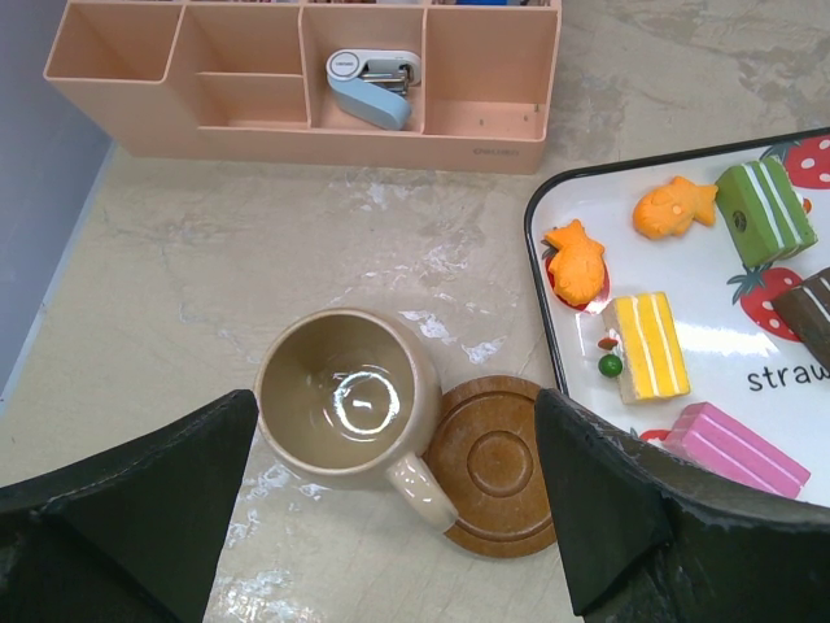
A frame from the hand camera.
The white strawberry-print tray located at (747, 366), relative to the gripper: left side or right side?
That's right.
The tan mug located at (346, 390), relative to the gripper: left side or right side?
That's left.
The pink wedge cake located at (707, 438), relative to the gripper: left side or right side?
That's right.
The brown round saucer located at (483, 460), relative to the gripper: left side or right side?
That's right.
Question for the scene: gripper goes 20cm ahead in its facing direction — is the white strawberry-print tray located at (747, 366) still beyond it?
no
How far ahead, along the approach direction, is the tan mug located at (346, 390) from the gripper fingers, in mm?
Approximately 106mm.
